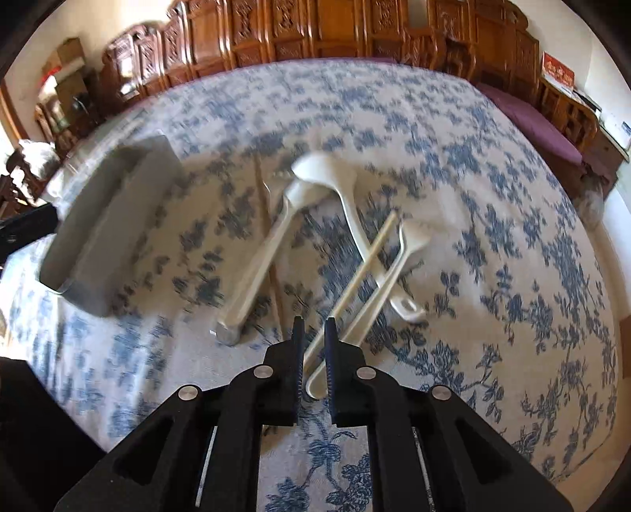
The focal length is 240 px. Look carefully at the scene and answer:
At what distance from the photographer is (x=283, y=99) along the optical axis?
0.33 metres

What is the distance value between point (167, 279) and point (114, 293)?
0.06 metres

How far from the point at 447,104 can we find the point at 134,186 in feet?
1.54

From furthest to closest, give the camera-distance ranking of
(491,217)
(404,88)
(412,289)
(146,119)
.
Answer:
(146,119)
(404,88)
(491,217)
(412,289)

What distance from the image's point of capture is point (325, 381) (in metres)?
0.12

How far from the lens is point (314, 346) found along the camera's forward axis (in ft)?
0.44

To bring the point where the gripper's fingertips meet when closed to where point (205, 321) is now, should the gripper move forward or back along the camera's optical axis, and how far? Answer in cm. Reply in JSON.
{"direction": "forward", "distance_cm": 2.3}

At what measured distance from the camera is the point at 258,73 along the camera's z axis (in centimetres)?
45.5

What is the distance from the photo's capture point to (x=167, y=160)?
21.5 centimetres

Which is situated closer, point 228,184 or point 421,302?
point 421,302

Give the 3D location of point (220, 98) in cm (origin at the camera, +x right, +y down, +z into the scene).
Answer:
(-18.9, -33.9, 37.9)

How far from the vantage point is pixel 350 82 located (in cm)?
35.7

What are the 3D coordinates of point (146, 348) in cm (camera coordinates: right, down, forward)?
(-12.5, 6.2, 14.2)

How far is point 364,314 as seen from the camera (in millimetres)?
140

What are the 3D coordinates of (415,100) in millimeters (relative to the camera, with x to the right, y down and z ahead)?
(169, -276, 309)

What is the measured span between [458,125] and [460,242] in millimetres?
233

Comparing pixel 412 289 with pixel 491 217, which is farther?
pixel 491 217

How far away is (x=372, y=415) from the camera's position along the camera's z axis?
0.06 meters

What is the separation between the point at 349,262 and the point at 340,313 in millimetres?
37

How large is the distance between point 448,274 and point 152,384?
0.739 feet

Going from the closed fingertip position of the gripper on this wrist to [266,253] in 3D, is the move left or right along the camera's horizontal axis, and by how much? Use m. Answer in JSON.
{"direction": "left", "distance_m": 0.033}

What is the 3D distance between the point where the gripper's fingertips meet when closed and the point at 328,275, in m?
0.04

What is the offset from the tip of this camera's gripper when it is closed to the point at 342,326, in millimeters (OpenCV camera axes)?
(16, 0, 15)

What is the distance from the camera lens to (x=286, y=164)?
8.95 inches

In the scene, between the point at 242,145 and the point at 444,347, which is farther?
the point at 242,145

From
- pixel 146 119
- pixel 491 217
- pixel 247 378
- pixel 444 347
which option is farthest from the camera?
pixel 146 119

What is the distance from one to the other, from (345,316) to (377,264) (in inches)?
1.62
